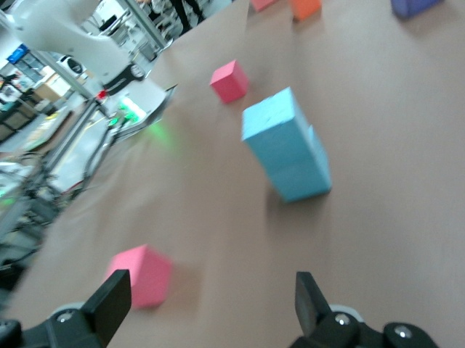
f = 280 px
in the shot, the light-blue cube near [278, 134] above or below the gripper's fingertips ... Above.
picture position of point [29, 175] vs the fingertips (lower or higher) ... Higher.
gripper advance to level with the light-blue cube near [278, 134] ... 0.136 meters.
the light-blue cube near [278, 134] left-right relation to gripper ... Right.
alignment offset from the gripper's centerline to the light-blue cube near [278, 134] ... 0.058 meters to the right / 0.086 meters up.
